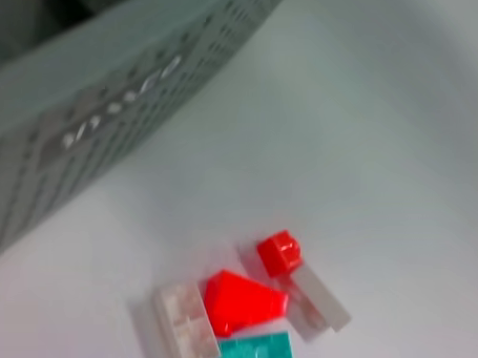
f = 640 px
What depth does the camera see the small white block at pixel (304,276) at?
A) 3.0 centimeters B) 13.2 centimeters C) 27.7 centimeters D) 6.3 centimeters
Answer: C
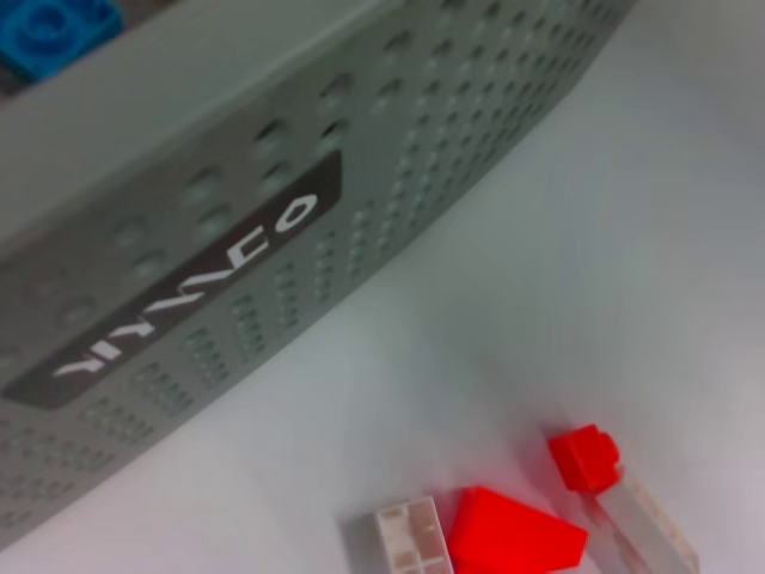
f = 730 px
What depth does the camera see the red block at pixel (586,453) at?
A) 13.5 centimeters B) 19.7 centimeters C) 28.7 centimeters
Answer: B
